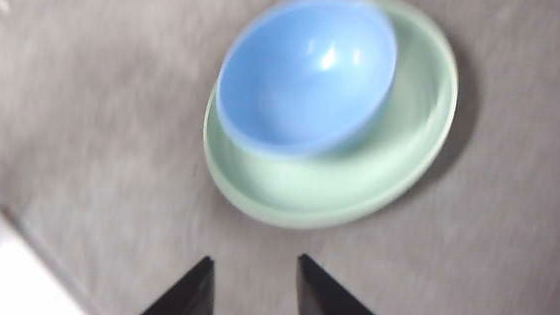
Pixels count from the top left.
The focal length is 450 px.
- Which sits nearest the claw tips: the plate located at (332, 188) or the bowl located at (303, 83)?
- the plate
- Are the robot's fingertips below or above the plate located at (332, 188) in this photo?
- below
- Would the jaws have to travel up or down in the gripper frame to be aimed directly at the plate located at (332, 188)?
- down
